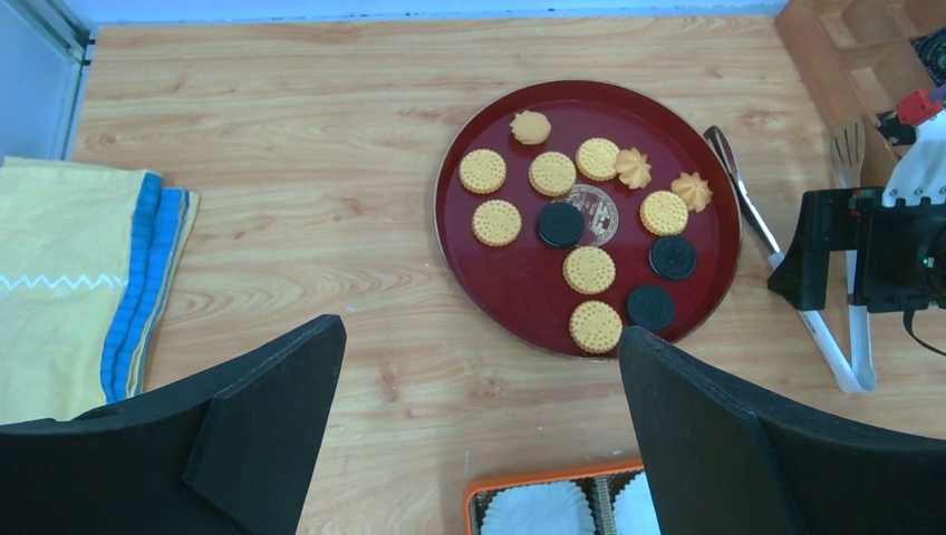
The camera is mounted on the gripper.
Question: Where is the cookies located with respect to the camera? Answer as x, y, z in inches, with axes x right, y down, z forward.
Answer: (4.0, -0.1, 18.0)

